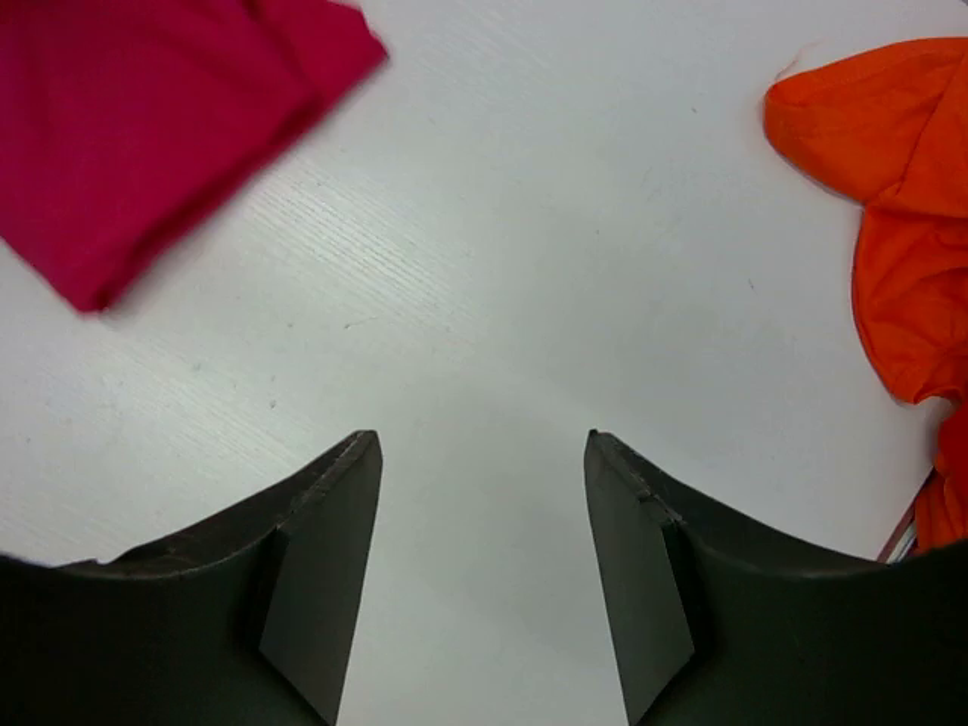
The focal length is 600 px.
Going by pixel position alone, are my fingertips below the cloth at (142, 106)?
Yes.
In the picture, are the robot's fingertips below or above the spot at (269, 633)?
In the picture, the robot's fingertips are above the spot at (269, 633).
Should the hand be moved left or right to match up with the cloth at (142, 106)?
Pretty sure it's left.
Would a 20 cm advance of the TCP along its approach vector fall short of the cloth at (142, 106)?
Yes
